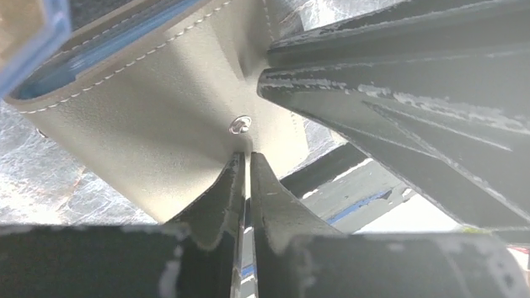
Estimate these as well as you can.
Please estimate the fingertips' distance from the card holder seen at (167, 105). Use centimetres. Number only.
5.0
